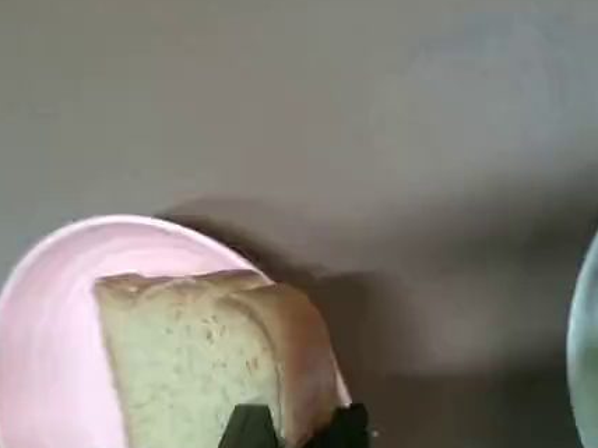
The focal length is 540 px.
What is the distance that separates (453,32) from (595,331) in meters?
0.11

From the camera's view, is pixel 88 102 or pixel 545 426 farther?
pixel 88 102

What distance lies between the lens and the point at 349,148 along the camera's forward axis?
20.8cm

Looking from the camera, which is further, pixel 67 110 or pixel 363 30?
pixel 67 110

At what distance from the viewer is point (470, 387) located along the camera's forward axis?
19.8 cm

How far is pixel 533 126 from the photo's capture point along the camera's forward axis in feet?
0.59

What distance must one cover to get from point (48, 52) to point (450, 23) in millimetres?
188

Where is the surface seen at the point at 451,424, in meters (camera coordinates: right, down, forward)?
(0.060, 0.079, 0.203)

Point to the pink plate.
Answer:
(48, 384)

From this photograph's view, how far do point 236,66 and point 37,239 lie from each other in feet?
0.48

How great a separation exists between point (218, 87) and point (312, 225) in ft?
0.23

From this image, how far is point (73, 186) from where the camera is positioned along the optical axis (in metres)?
0.27

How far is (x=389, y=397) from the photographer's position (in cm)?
21.3

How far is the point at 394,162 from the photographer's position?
0.20 metres

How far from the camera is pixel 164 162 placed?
9.70 inches

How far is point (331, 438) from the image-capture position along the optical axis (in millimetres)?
121

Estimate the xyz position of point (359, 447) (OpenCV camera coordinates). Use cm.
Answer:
(1.4, 5.0, 11.7)

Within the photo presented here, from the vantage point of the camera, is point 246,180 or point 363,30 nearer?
point 363,30
